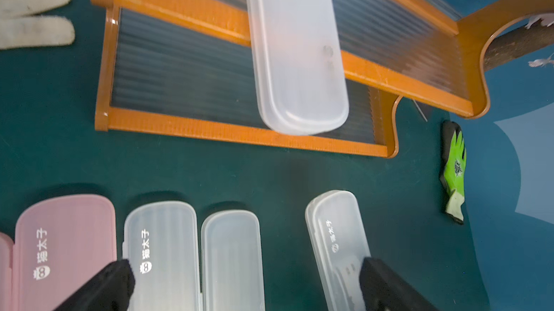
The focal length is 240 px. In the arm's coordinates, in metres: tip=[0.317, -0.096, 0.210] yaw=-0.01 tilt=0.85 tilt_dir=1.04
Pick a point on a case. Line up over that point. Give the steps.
Case: at (302, 96)
Going straight down, the gripper lands at: (162, 219)
Offset right in the picture ≈ 0.053 m
Offset up in the picture ≈ 0.084 m
Picture right, in the arm's axes = (cos(yaw), sin(yaw)) = (cos(-0.01), sin(-0.01)) = (1.000, -0.010)
Picture up, in the arm's axes = (-sin(yaw), cos(yaw)) = (0.010, 1.000)
Move = offset right × picture right + offset up × picture up = 0.053 × (1.000, -0.010) + 0.084 × (0.010, 1.000) = (0.054, 0.083) m
Target = tip + move = (0.317, -0.096) + (0.054, 0.083) = (0.371, -0.013) m
Length of the move = √(0.054² + 0.083²) = 0.099 m
Lined up already (within 0.02 m)? 0.099 ≥ 0.02, so no
